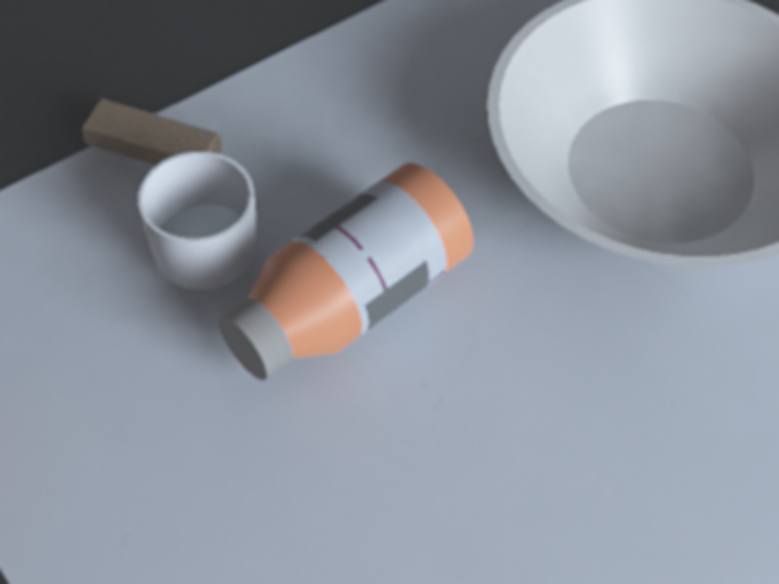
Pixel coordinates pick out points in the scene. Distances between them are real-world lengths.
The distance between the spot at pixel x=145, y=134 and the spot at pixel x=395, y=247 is 5.5 inches.
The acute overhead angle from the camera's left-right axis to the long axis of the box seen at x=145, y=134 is 20 degrees.
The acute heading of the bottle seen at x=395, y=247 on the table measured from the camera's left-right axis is 42 degrees.
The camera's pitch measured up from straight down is 35 degrees.
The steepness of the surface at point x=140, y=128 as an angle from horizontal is 0 degrees.
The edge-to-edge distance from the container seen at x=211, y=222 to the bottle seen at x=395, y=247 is 0.6 inches.
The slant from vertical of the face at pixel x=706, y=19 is 43 degrees.
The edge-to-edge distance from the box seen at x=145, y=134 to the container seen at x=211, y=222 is 0.6 inches.
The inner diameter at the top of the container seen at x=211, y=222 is 1.7 inches.
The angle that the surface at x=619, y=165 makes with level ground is 0 degrees.
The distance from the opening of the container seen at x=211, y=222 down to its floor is 1.2 inches.
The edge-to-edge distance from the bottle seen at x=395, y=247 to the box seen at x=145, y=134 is 2.7 inches.
